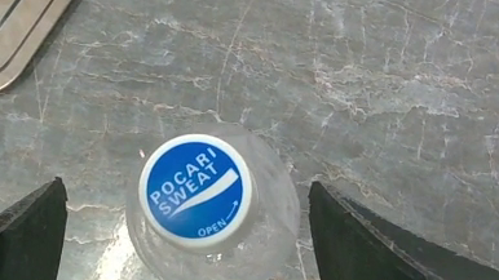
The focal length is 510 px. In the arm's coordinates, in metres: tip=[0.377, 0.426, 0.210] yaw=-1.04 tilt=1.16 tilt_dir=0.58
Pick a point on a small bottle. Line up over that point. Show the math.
Small bottle: pixel (212, 195)
Where the gripper would land: (187, 195)
Error right in the picture ≈ 0.008 m
Error up in the picture ≈ -0.004 m
Picture right, in the arm's axes = (cos(yaw), sin(yaw)) = (cos(-1.04), sin(-1.04)) = (0.506, -0.862)
Picture up, in the arm's axes = (-sin(yaw), cos(yaw)) = (0.862, 0.506)
Move = error right · picture right + error up · picture up = 0.008 · (0.506, -0.862) + (-0.004) · (0.862, 0.506) = (0.001, -0.009) m
Goal = tip + move = (0.377, 0.426) + (0.001, -0.009) = (0.378, 0.417) m
Length of the move = √(0.001² + (-0.009)²) = 0.009 m
Lined up before moving (within 0.02 m)? 0.009 < 0.02, so yes
